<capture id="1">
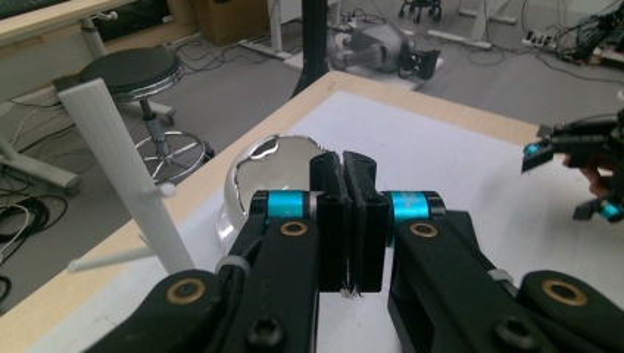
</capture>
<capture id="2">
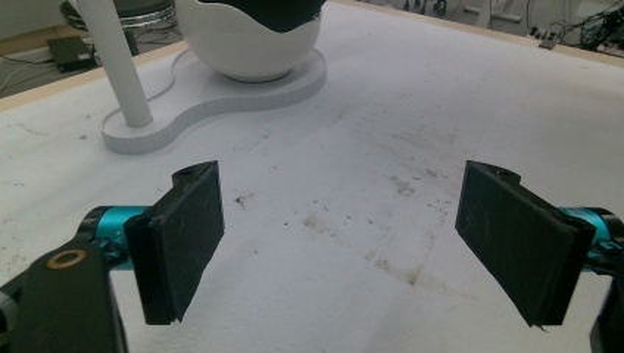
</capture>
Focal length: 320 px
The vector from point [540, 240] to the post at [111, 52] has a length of 260 mm.
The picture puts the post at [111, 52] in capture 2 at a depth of 218 mm.
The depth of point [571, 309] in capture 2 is 170 mm.
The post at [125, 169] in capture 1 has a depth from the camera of 182 mm.
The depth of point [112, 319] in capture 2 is 48 mm.
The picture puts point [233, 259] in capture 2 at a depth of 183 mm.
